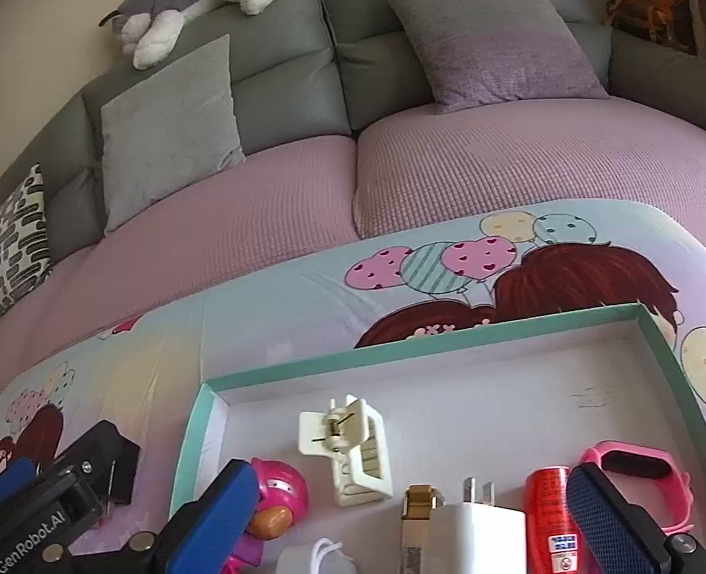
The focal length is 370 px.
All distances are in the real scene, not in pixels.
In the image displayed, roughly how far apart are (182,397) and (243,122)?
2.388 feet

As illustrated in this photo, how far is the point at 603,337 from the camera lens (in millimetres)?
184

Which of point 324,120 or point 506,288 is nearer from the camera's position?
point 506,288

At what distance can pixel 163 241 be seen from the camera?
1.852 feet

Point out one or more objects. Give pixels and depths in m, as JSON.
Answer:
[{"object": "teal-rimmed shallow box", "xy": [210, 412], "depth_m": 0.228}, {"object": "white charger", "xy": [488, 553], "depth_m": 0.104}, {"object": "gold-capped bar", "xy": [416, 568], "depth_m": 0.118}, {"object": "red tube", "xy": [551, 538], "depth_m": 0.109}, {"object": "cream hair clip", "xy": [352, 451], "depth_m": 0.154}, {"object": "pink watch", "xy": [638, 472], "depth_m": 0.120}]

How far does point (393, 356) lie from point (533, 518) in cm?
11.7

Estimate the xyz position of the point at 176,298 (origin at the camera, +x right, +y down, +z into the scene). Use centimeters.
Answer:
(-22.3, 0.6, 43.1)

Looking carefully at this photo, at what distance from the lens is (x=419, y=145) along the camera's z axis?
537 millimetres

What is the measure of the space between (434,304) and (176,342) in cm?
24.4

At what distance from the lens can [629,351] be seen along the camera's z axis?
6.92 inches

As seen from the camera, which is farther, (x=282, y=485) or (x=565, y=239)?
(x=565, y=239)

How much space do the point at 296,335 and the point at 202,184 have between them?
0.572 meters

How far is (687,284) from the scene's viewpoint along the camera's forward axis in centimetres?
19.6

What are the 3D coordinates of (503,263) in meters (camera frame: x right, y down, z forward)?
(0.115, -0.021, 0.272)

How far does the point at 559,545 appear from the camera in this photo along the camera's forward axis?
105mm

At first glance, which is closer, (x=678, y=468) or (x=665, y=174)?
(x=678, y=468)

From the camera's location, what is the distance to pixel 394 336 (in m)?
0.249

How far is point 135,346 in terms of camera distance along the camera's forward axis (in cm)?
35.3
